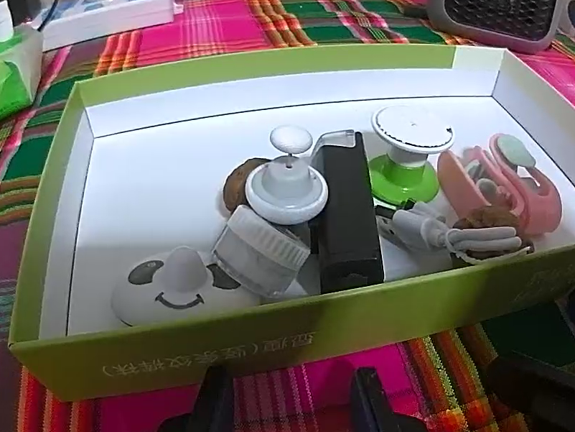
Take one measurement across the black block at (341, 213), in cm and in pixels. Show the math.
Physical size ~ 1.8 cm
Opposite edges: (319, 216), (374, 209)
Size in pixels = sqrt((374 - 319)**2 + (216 - 209)**2) = 55 px
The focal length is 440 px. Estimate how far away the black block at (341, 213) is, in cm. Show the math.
Depth = focal length * physical size / size in pixels = 440 * 1.8 / 55 = 14.4 cm
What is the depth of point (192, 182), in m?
0.185
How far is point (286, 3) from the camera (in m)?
0.367
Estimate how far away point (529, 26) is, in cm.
28.6
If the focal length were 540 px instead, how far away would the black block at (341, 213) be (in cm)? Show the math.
Depth = focal length * physical size / size in pixels = 540 * 1.8 / 55 = 17.7 cm
